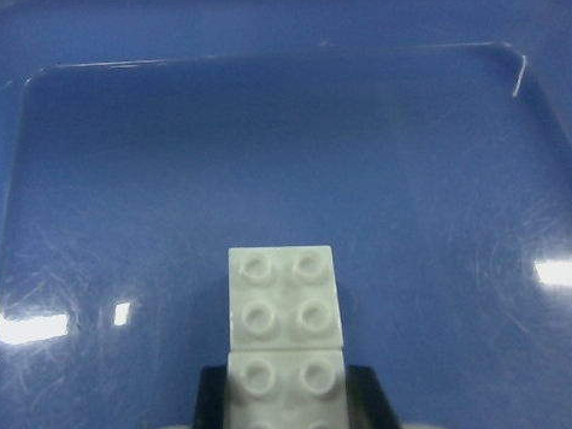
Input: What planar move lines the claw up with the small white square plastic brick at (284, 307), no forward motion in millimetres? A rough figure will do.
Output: Just 1 mm to the left and 26 mm up.
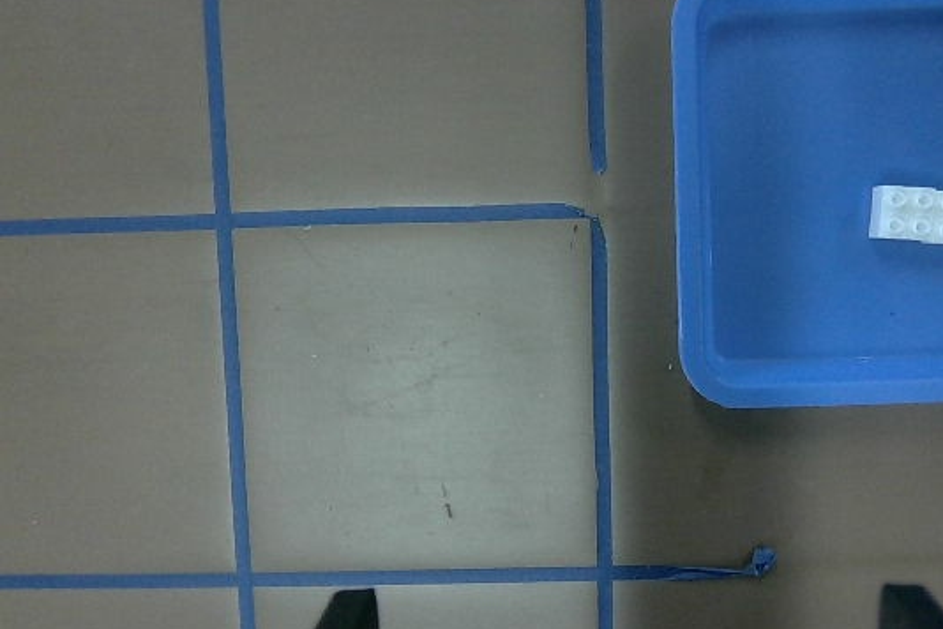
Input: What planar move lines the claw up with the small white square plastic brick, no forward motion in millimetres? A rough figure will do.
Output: Just 200 mm to the right and 72 mm up.
